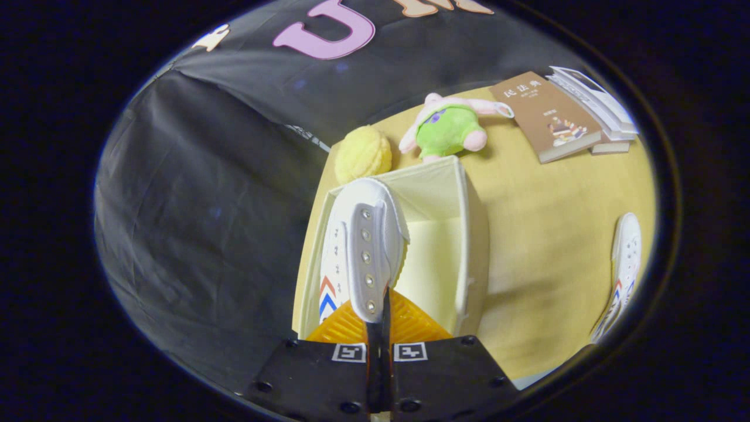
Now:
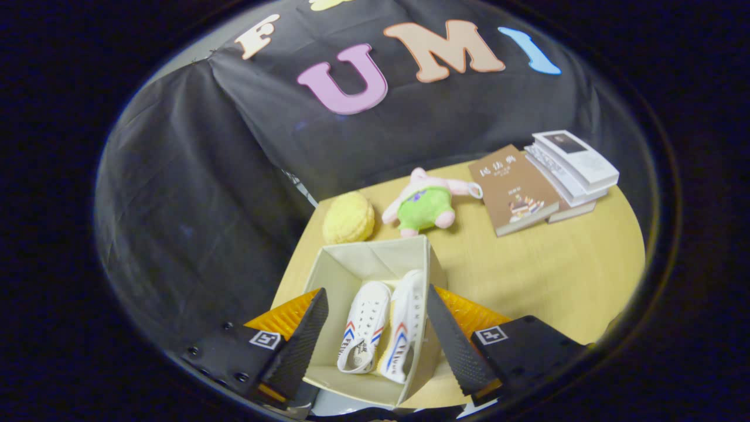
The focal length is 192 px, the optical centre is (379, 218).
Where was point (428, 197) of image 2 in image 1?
[449, 116]
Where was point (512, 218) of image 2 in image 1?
[556, 141]
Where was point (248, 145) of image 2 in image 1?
[242, 113]
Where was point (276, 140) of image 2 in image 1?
[270, 99]
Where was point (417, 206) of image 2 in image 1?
[438, 128]
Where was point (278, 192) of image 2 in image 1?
[286, 149]
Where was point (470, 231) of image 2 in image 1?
[507, 157]
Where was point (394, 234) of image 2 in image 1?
[416, 163]
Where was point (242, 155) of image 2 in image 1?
[238, 123]
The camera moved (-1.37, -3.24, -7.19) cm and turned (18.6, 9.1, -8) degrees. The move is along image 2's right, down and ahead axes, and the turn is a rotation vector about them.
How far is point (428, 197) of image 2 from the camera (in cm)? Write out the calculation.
Same point in image 1: (449, 116)
Lens distortion: too large to triangulate
Depth ~ 41.1 cm
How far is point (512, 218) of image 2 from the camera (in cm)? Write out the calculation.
Same point in image 1: (556, 141)
Lens distortion: too large to triangulate
Depth ~ 33.6 cm
